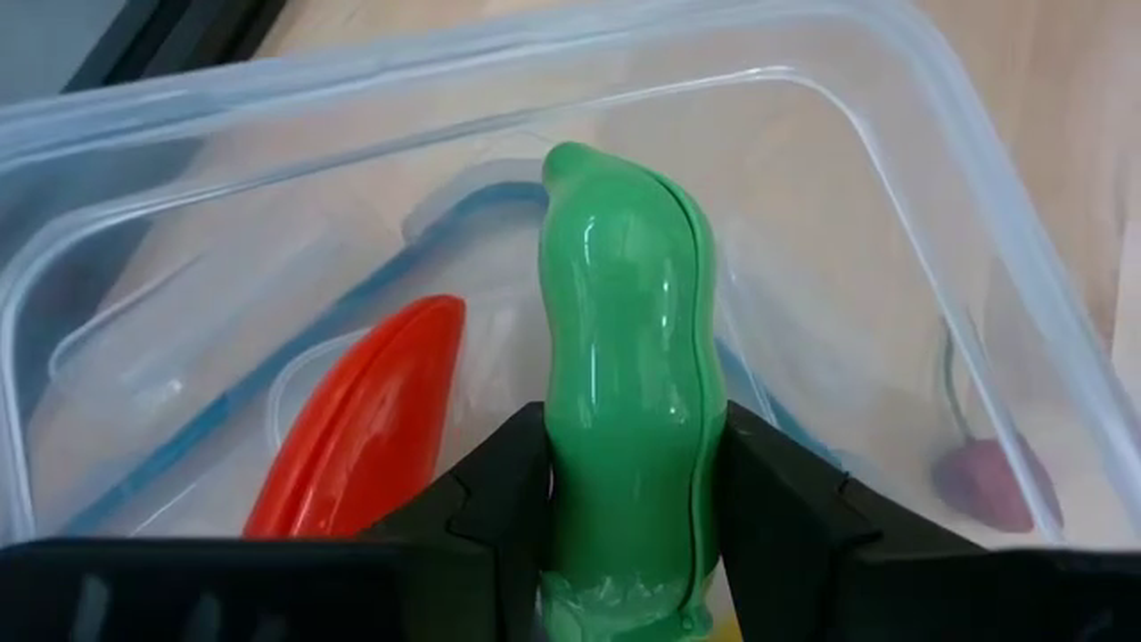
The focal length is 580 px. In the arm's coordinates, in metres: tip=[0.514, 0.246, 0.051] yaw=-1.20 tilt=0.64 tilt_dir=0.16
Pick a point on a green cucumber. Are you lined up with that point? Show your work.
Green cucumber: at (628, 339)
Spot straight below the gripper: (629, 427)
Offset right in the picture ≈ -0.008 m
Offset up in the picture ≈ 0.008 m
Picture right, in the arm's axes = (cos(yaw), sin(yaw)) = (cos(-1.20), sin(-1.20)) = (0.362, -0.932)
Picture up, in the arm's axes = (-sin(yaw), cos(yaw)) = (0.932, 0.362)
Move = offset right × picture right + offset up × picture up = -0.008 × (0.362, -0.932) + 0.008 × (0.932, 0.362) = (0.005, 0.010) m
Goal = tip + move = (0.514, 0.246) + (0.005, 0.010) = (0.519, 0.256) m
Length of the move = √(0.005² + 0.010²) = 0.011 m
Lined up (within 0.02 m)? 0.011 < 0.02, so yes
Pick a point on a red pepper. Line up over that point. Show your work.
Red pepper: at (357, 437)
Spot straight below the gripper: (629, 427)
Offset right in the picture ≈ -0.049 m
Offset up in the picture ≈ -0.002 m
Picture right, in the arm's axes = (cos(yaw), sin(yaw)) = (cos(-1.20), sin(-1.20)) = (0.362, -0.932)
Picture up, in the arm's axes = (-sin(yaw), cos(yaw)) = (0.932, 0.362)
Move = offset right × picture right + offset up × picture up = -0.049 × (0.362, -0.932) + (-0.002) × (0.932, 0.362) = (-0.020, 0.045) m
Goal = tip + move = (0.514, 0.246) + (-0.020, 0.045) = (0.494, 0.291) m
Length of the move = √((-0.020)² + 0.045²) = 0.049 m
Already lined up (within 0.02 m)? 0.049 ≥ 0.02, so no
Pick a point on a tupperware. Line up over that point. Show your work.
Tupperware: at (999, 268)
Spot straight below the gripper: (629, 427)
Offset right in the picture ≈ 0.139 m
Offset up in the picture ≈ 0.059 m
Picture right, in the arm's axes = (cos(yaw), sin(yaw)) = (cos(-1.20), sin(-1.20)) = (0.362, -0.932)
Picture up, in the arm's axes = (-sin(yaw), cos(yaw)) = (0.932, 0.362)
Move = offset right × picture right + offset up × picture up = 0.139 × (0.362, -0.932) + 0.059 × (0.932, 0.362) = (0.105, -0.108) m
Goal = tip + move = (0.514, 0.246) + (0.105, -0.108) = (0.619, 0.138) m
Length of the move = √(0.105² + (-0.108)²) = 0.151 m
Already lined up (within 0.02 m)? 0.151 ≥ 0.02, so no
